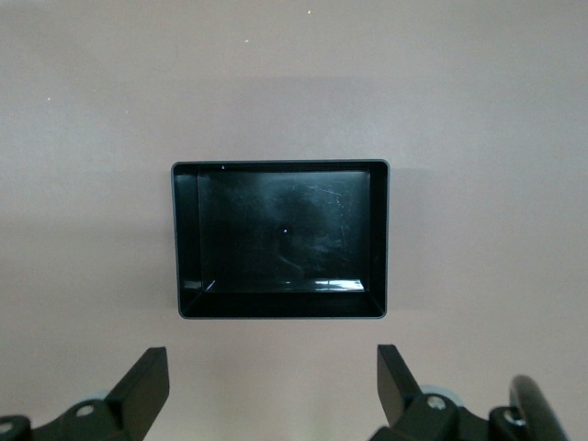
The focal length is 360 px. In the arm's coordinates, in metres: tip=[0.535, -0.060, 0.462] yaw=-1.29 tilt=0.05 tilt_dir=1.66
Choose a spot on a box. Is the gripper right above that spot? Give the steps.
Box: at (280, 307)
Where the gripper would land: (301, 227)
Offset right in the image ≈ -0.034 m
Offset up in the image ≈ -0.124 m
Image right, in the arm's axes = (cos(yaw), sin(yaw)) = (cos(-1.29), sin(-1.29)) = (0.277, -0.961)
Image up, in the arm's axes = (-sin(yaw), cos(yaw)) = (0.961, 0.277)
Move = offset right × image right + offset up × image up = -0.034 × (0.277, -0.961) + (-0.124) × (0.961, 0.277) = (-0.129, -0.002) m
New position = tip + move = (0.535, -0.060) + (-0.129, -0.002) = (0.406, -0.062) m
Distance to move = √((-0.129)² + (-0.002)²) = 0.129 m
Lined up (within 0.02 m)? 0.129 ≥ 0.02, so no
